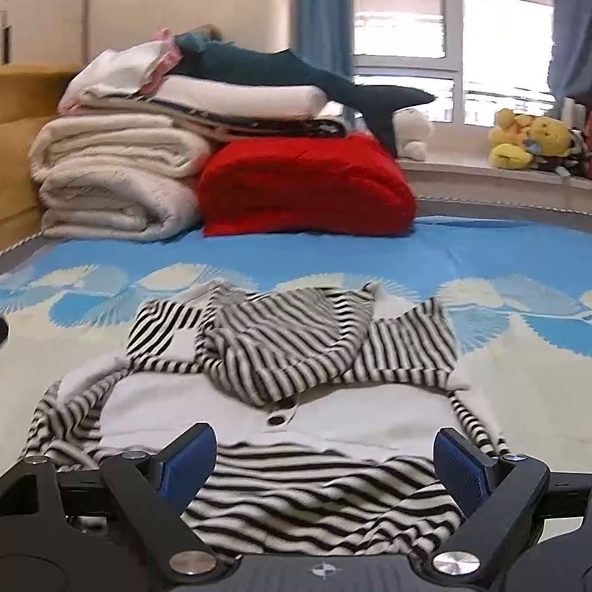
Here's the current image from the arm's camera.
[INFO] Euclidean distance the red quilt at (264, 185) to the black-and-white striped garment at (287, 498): 35.9 inches
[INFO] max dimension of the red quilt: 21.8 inches
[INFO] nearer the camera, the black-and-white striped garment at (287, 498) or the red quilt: the black-and-white striped garment
